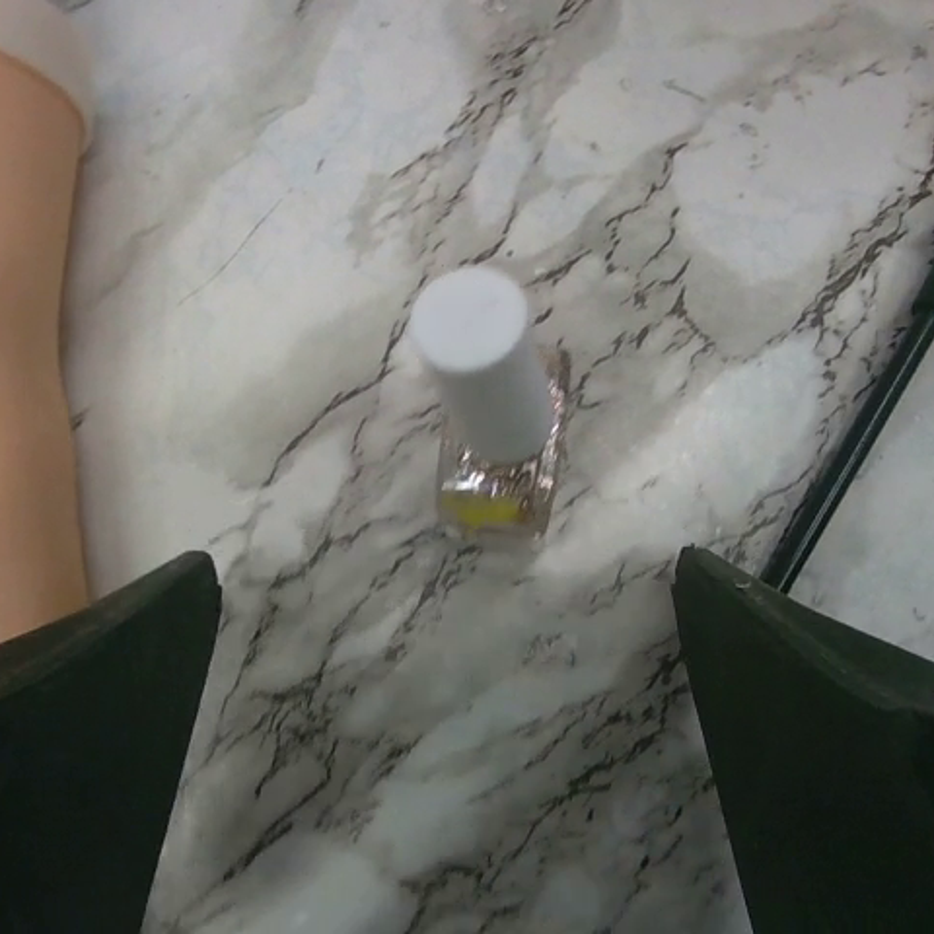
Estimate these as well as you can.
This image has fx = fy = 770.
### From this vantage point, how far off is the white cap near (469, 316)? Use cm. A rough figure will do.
10 cm

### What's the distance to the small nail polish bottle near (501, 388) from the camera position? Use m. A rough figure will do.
0.10 m

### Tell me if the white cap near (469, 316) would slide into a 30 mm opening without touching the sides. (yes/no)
yes

